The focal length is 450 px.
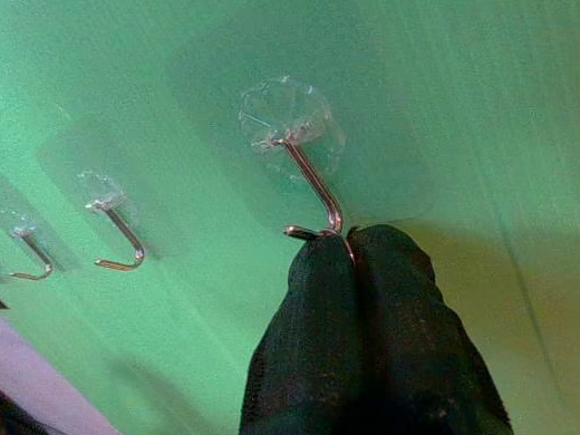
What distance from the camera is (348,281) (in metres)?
0.081

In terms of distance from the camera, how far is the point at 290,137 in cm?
9.8

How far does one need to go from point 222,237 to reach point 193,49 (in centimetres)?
5.7

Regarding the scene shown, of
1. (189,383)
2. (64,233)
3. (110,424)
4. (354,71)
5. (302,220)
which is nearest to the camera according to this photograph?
(354,71)

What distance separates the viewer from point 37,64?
13.1 centimetres

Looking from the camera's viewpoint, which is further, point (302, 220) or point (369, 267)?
point (302, 220)

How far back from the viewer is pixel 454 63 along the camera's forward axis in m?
0.072

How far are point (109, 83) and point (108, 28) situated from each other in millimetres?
16

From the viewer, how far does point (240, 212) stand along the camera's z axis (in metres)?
0.123

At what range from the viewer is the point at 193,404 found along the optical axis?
0.267 metres

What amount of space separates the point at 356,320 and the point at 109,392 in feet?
1.132

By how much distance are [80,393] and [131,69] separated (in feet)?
1.310

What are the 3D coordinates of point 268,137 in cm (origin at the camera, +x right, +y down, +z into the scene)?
(-0.5, -1.8, 10.1)

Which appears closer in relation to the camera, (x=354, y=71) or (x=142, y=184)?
(x=354, y=71)

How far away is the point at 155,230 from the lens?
0.510 ft

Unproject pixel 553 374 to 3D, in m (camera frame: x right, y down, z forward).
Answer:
(0.063, 0.037, 0.104)

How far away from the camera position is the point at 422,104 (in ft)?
0.259

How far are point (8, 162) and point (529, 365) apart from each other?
19.5cm

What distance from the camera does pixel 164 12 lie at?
9.6cm

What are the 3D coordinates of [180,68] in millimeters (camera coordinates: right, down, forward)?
(-25, -34, 103)

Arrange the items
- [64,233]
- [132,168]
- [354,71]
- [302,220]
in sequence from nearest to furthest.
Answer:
[354,71] < [302,220] < [132,168] < [64,233]

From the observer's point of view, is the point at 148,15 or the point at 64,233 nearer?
the point at 148,15

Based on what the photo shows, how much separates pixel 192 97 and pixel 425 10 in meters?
0.058
